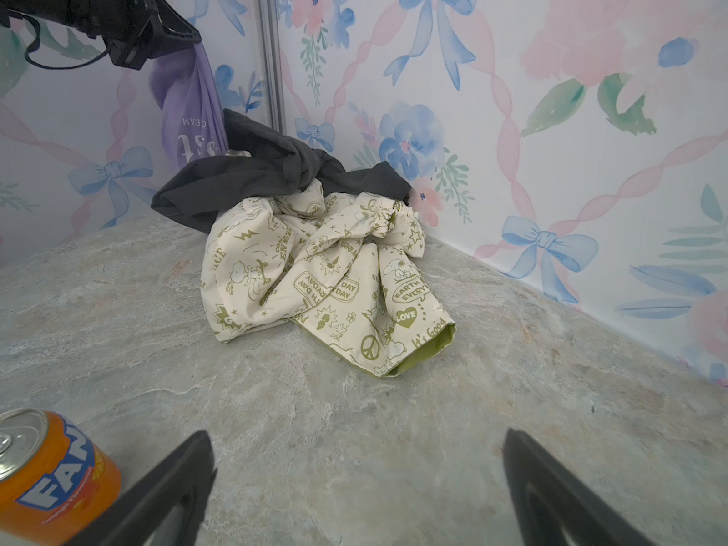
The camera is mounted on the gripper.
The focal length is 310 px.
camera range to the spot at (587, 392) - 40.4 cm.
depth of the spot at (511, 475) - 8.5 cm.
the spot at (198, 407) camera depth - 35.0 cm.
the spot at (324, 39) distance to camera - 63.0 cm.
